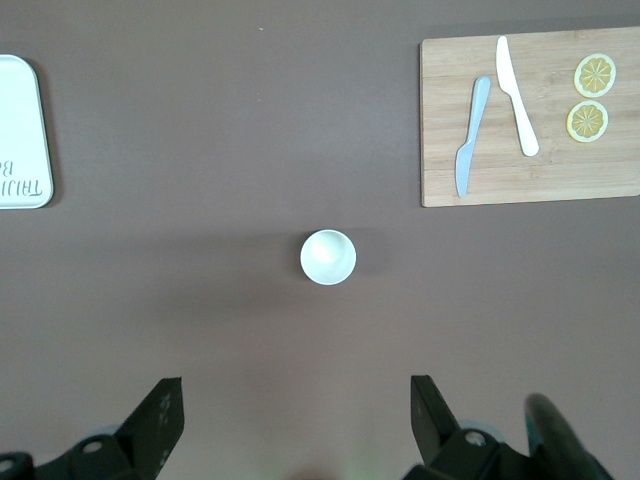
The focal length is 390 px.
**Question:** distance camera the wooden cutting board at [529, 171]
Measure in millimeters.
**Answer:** 584mm

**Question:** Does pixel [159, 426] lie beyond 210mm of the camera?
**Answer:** Nope

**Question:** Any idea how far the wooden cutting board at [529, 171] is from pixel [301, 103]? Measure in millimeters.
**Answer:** 360mm

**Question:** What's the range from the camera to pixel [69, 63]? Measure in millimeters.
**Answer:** 565mm

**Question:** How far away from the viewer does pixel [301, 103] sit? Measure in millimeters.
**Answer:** 576mm

